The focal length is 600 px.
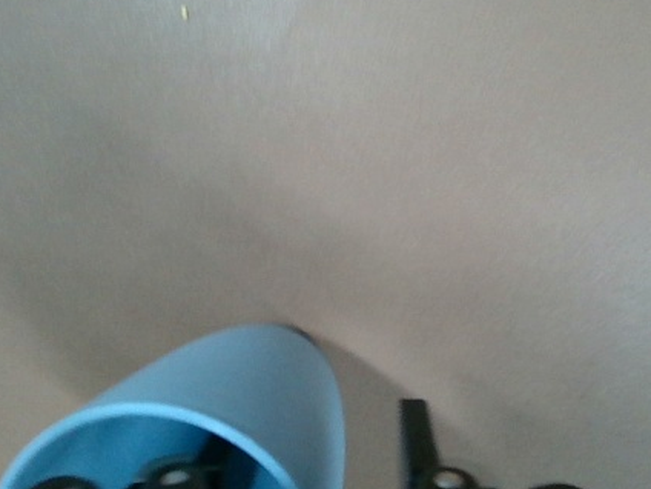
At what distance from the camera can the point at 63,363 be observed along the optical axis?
24.6 centimetres

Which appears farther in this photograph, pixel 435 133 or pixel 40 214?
pixel 40 214

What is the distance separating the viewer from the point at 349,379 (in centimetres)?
22.8

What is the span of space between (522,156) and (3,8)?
200 mm

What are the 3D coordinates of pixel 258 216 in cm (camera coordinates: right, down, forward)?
(-2.5, -1.1, 22.4)

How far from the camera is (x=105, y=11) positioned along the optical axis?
8.73 inches

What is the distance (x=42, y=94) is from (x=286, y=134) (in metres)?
0.095

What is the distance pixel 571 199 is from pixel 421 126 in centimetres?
5.9

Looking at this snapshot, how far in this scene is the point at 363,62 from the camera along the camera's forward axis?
21.0 centimetres

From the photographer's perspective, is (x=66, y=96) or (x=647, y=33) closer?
(x=647, y=33)

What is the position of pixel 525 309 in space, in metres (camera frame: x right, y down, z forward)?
(0.073, 0.024, 0.214)

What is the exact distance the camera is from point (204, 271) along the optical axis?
0.231 meters

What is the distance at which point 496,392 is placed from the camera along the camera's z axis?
0.722ft

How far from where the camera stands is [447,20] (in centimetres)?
20.3

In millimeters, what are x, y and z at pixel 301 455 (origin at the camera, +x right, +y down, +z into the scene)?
(-5, 46, 131)

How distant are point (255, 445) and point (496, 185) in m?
0.131

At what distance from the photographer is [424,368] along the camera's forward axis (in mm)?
223

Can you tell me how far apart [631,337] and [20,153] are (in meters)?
0.240

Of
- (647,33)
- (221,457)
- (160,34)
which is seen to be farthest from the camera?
(160,34)

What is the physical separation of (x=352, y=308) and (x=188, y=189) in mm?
76

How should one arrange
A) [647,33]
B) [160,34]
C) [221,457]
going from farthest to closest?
[160,34] → [647,33] → [221,457]

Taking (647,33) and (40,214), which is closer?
(647,33)

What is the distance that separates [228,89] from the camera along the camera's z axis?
219mm
